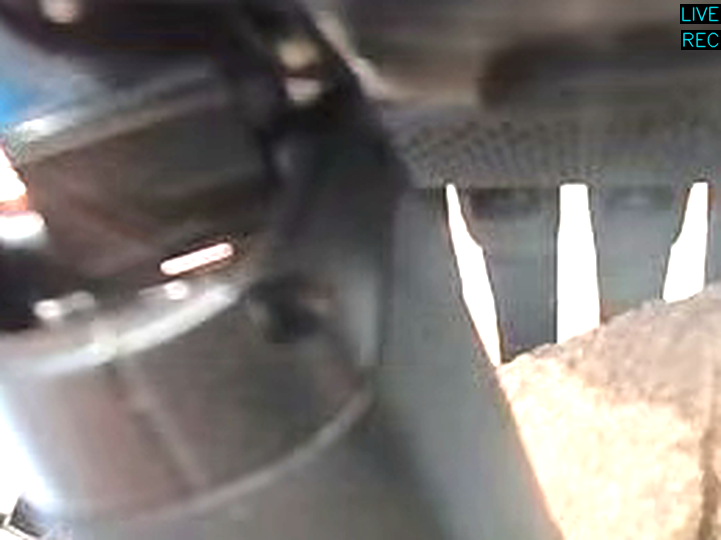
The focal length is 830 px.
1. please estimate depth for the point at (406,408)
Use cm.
5.8 cm.
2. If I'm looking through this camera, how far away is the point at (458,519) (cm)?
6.1 cm.
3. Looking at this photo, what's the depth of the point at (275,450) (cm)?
5.6 cm.
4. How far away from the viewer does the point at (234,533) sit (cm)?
5.7 cm.
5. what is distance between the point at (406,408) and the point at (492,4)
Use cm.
2.7 cm.
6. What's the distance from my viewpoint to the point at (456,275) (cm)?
6.9 cm.
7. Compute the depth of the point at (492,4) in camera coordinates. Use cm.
5.6 cm.
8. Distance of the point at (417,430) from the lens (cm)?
5.8 cm.
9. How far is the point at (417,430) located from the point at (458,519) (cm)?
0.8 cm.
